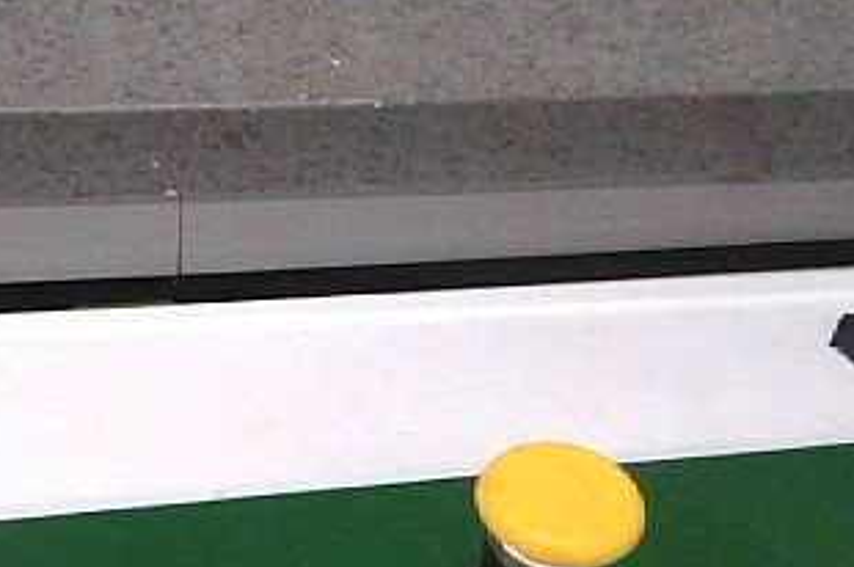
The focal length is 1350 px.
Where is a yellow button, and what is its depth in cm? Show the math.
Pixel: (557, 502)
Opposite edges: (477, 506), (643, 506)
Apparent size = 643 − 477 = 166 px
Real size ≈ 3.7 cm
Distance from the camera = focal length × real size ÷ apparent size = 1350 × 3.7 ÷ 166 = 30.1 cm
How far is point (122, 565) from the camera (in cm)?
38.4
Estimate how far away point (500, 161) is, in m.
0.55
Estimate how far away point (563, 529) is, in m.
0.30
